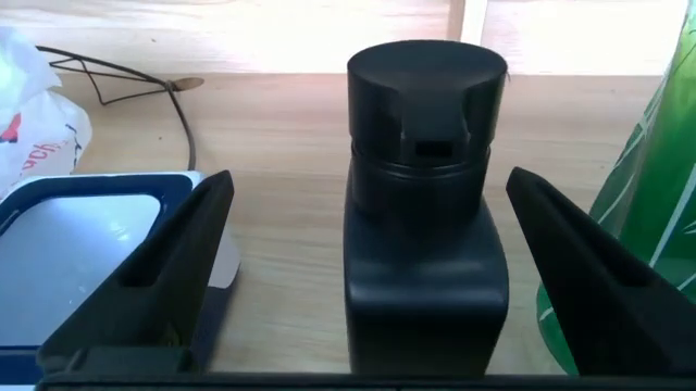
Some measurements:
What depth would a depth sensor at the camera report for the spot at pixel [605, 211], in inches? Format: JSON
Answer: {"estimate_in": 5}
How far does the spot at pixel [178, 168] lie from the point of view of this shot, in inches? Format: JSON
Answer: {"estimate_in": 12}
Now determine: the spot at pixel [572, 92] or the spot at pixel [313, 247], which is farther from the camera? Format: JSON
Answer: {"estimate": "spot at pixel [572, 92]"}
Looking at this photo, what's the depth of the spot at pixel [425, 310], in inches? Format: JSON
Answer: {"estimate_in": 3}
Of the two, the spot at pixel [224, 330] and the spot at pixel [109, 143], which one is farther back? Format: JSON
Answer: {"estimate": "spot at pixel [109, 143]"}
